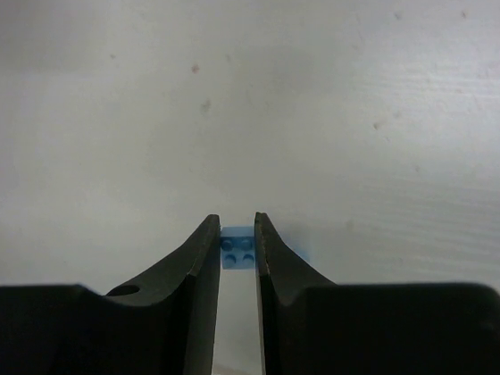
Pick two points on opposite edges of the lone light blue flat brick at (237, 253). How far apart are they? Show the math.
Real size ~ 1.7 cm
Endpoints: (237, 226), (238, 269)
Size in the image = sqrt((238 - 237)**2 + (269 - 226)**2) = 43 px
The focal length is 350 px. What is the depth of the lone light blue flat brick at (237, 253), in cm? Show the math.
Depth = focal length * real size / size in the image = 350 * 1.7 / 43 = 13.8 cm
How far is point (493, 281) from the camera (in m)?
0.186
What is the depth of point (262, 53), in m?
0.224
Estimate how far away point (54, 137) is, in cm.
28.0
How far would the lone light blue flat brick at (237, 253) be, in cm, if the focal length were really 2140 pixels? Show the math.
Depth = focal length * real size / size in the image = 2140 * 1.7 / 43 = 84.6 cm
